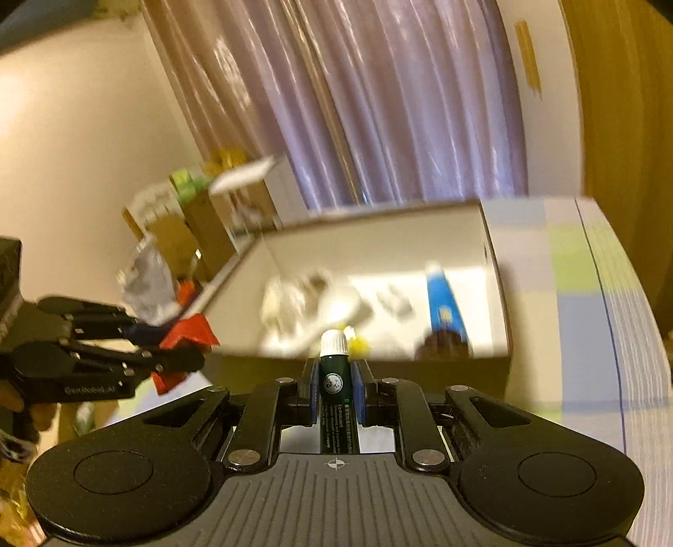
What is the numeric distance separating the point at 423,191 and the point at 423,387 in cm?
147.5

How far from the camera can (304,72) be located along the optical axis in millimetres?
1222

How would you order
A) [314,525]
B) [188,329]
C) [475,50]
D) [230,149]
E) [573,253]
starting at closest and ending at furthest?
[314,525]
[188,329]
[573,253]
[475,50]
[230,149]

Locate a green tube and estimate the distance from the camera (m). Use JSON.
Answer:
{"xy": [334, 378], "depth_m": 0.125}

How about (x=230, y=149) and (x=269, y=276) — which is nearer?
(x=269, y=276)

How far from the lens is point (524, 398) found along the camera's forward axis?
0.903ft

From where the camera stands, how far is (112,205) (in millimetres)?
1338

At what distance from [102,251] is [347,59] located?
1542 millimetres

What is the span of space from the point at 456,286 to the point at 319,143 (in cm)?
129.1

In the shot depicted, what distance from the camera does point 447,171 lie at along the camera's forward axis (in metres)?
1.41

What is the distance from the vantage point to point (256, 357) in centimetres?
28.7

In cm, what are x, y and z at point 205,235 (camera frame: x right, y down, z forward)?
(-56.1, -23.8, 124.8)

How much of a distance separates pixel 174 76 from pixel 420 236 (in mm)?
1977

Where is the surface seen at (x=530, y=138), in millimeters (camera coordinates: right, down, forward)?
(759, -598, 956)

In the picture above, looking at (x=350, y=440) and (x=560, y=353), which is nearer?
(x=350, y=440)

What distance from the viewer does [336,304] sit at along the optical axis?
44.8 centimetres

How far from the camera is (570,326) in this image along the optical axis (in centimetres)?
31.2

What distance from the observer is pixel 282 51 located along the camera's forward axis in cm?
117.6
